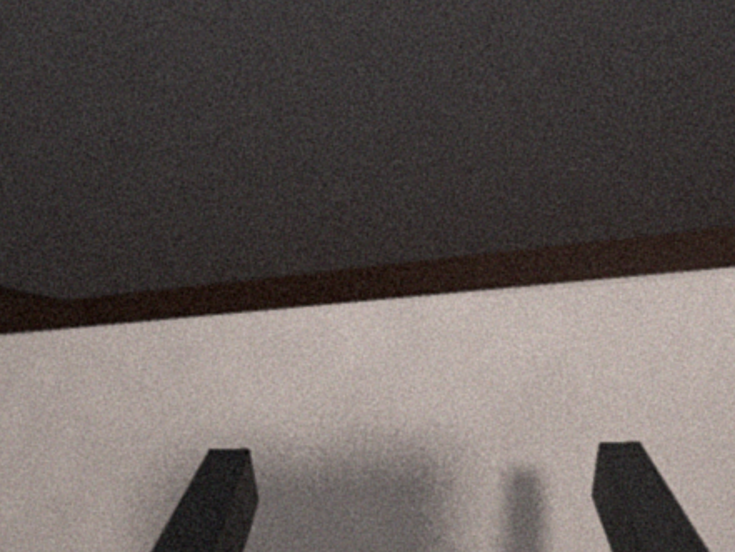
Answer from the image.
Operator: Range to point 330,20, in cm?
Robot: 48.0 centimetres
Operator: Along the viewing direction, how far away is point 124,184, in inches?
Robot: 31.5 inches
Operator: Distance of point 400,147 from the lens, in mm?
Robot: 694 millimetres
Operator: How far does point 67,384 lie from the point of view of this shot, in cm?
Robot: 21.1 centimetres
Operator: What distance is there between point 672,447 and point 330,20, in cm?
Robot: 43.2 centimetres
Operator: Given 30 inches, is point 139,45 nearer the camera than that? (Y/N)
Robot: Y
